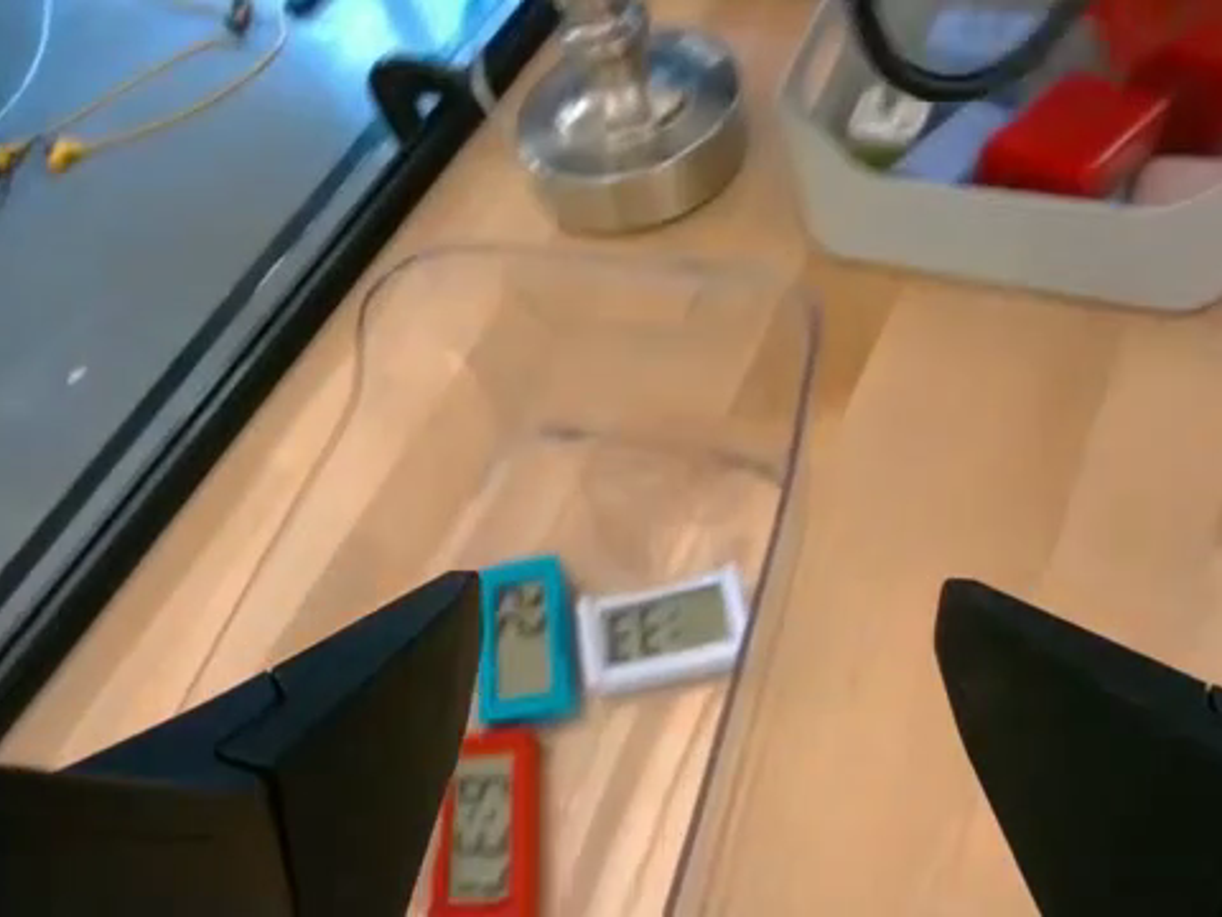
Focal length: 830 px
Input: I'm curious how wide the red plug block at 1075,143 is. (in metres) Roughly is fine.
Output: Around 0.06 m.
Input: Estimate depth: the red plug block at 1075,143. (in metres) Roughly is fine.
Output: Around 0.32 m.
